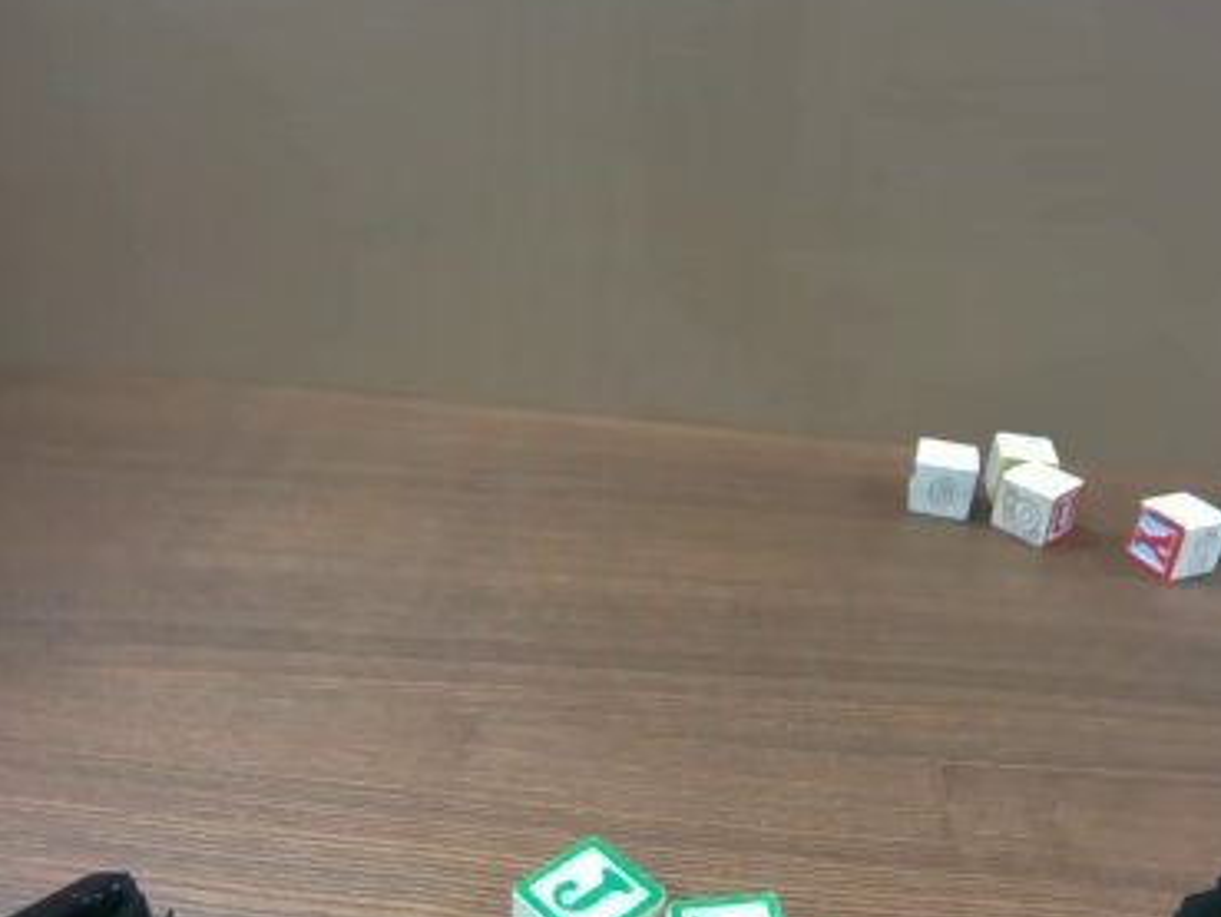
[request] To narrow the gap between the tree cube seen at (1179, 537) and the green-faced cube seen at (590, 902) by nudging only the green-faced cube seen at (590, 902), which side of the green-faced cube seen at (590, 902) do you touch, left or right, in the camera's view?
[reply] Left
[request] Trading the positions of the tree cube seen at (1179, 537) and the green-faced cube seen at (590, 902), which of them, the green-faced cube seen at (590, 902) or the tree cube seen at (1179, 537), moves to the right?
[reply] The green-faced cube
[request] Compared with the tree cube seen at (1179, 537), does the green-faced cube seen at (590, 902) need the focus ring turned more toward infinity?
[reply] No
